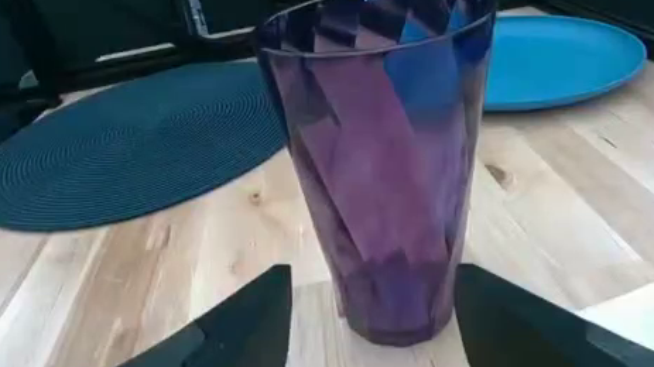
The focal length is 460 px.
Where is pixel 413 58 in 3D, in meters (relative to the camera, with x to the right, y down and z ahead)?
(0.026, -0.037, 0.137)

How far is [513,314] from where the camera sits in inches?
3.02

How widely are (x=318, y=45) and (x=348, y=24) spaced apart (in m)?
0.02

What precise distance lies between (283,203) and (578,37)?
0.41 metres

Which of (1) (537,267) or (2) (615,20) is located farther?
(2) (615,20)

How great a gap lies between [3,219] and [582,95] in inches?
20.21

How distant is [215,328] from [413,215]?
11.5 cm

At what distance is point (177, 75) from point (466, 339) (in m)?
0.63

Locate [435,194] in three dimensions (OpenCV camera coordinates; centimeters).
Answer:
(4.1, 0.4, 17.1)

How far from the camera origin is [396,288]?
199 millimetres

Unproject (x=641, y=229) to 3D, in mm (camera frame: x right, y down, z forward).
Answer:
(189, 28, 272)

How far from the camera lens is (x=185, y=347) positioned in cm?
6.4

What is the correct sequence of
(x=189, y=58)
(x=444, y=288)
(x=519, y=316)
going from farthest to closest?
1. (x=189, y=58)
2. (x=444, y=288)
3. (x=519, y=316)

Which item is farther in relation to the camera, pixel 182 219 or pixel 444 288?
pixel 182 219

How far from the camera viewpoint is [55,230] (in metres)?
0.37

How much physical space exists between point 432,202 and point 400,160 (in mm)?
26

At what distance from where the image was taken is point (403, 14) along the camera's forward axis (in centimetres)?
19.7

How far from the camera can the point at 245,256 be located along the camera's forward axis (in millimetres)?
307

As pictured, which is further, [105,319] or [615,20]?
[615,20]

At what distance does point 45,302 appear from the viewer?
11.78 inches

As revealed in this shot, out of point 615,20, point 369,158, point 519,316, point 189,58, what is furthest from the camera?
point 189,58

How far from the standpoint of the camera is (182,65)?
27.61 inches

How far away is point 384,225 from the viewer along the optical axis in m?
0.18
